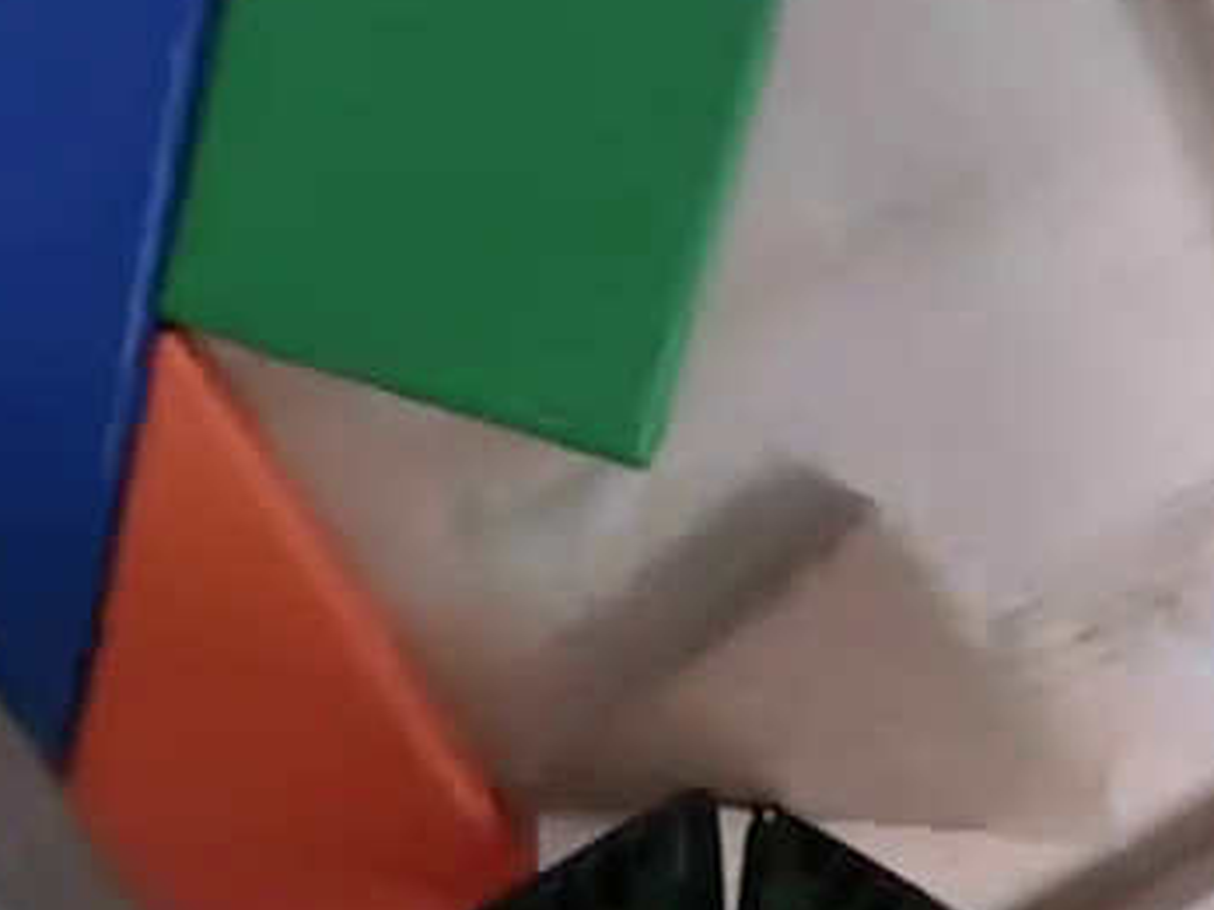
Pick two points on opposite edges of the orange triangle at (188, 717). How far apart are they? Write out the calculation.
True size ≈ 2.6 cm
Endpoints: (71, 799), (366, 593)
Apparent size = sqrt((366 - 71)^2 + (799 - 593)^2) = 360 px
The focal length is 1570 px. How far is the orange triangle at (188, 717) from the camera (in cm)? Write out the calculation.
Distance from the camera = focal length * true size / apparent size = 1570 * 2.6 / 360 = 11.3 cm
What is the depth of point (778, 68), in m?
0.117
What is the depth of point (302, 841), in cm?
11.8
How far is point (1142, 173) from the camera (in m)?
0.121
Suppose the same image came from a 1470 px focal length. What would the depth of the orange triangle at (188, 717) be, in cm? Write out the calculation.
Distance from the camera = focal length * true size / apparent size = 1470 * 2.6 / 360 = 10.6 cm
